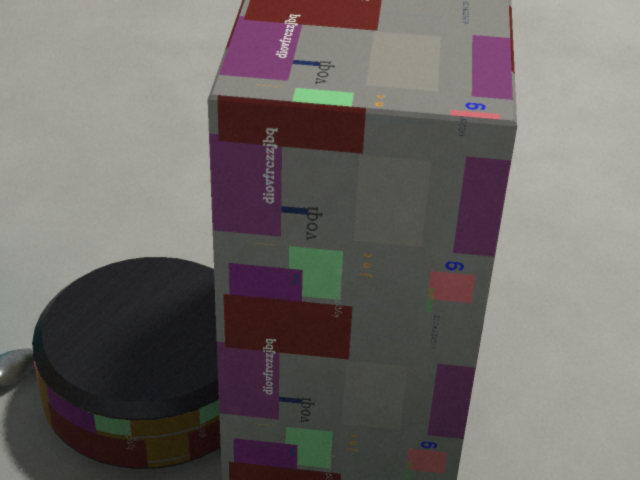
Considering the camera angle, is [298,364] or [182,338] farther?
[182,338]

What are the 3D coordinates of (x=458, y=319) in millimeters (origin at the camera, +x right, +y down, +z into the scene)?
(32, 18, 257)

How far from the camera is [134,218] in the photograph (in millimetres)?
518

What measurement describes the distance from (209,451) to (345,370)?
15.0cm

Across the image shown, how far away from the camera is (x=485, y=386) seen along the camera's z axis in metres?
0.443

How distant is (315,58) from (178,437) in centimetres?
19.5

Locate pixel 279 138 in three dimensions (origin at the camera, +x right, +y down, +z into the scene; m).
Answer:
(-0.008, -0.021, 0.230)

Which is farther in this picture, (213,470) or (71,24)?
(71,24)

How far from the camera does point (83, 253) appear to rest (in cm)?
49.8

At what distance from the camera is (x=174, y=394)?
0.388m

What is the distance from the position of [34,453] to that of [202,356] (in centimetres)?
7.3

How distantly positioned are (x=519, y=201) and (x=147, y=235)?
0.177 m

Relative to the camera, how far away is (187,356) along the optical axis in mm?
402

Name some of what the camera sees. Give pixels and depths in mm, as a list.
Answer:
- can (132,363): 399 mm

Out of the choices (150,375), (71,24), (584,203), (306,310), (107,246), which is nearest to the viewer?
(306,310)

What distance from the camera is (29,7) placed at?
0.671 metres

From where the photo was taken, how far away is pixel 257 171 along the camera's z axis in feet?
0.775

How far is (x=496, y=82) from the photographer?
0.766ft
